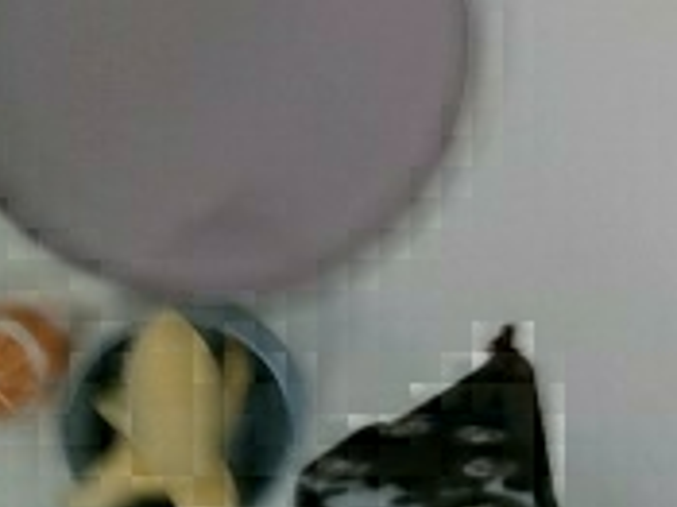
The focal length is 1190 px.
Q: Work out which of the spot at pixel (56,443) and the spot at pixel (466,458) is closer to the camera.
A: the spot at pixel (466,458)
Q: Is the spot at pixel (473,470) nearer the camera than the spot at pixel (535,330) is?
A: yep
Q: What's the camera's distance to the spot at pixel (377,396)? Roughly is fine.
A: 52 centimetres
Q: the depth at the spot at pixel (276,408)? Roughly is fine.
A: 52 centimetres
